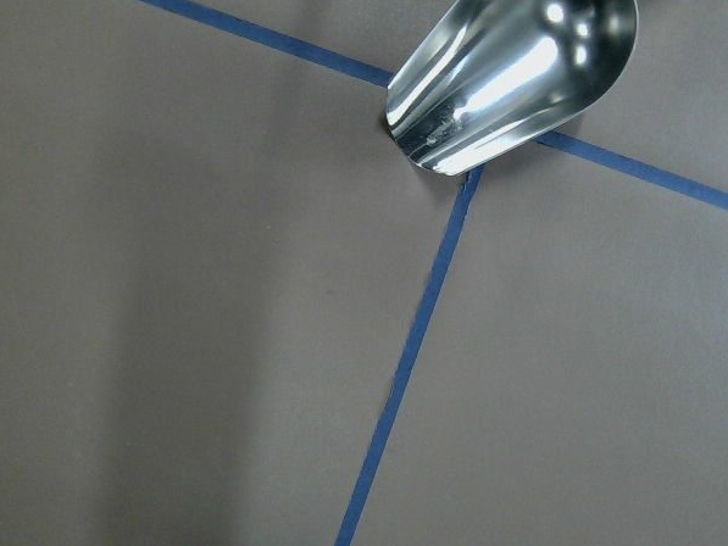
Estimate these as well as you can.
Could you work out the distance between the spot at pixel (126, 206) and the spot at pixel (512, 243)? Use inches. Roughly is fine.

Close to 10 inches.

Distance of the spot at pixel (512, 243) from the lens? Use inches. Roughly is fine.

Maybe 14 inches.

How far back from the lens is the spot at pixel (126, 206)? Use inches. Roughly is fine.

14 inches or so.

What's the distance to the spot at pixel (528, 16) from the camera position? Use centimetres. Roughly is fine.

The depth is 33 centimetres.

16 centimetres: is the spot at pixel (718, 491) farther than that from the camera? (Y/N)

Y

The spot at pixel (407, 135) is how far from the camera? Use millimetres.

Roughly 347 millimetres.

